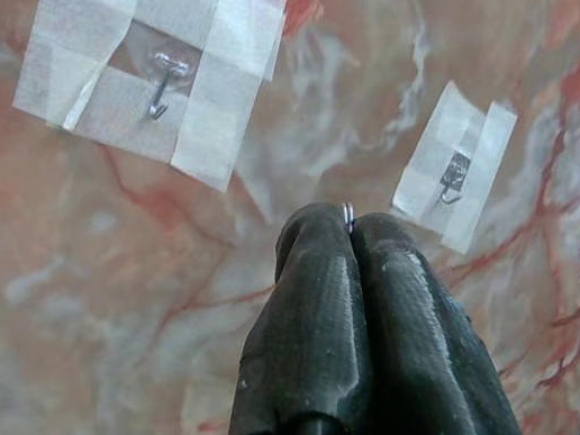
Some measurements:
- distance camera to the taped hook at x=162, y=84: 186 mm
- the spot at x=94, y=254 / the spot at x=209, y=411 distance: 124 mm
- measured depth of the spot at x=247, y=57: 199 mm
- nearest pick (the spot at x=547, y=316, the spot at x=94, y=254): The spot at x=94, y=254
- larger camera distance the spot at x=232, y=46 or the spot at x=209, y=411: The spot at x=209, y=411
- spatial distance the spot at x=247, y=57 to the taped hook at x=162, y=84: 40 mm
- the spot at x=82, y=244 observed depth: 197 mm
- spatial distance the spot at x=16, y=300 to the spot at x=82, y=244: 35 mm
